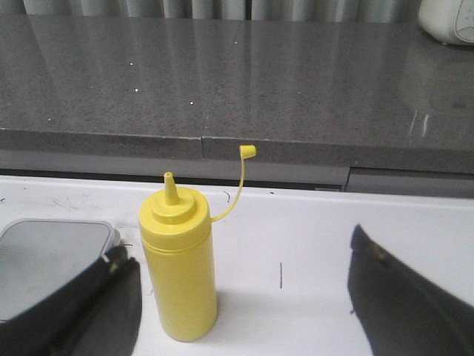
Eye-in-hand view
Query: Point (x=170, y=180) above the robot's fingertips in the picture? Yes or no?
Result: yes
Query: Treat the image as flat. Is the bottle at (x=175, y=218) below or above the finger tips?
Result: above
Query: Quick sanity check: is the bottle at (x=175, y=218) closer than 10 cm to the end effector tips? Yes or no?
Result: no
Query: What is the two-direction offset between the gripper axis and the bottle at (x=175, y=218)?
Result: left 5.2 cm, down 6.7 cm
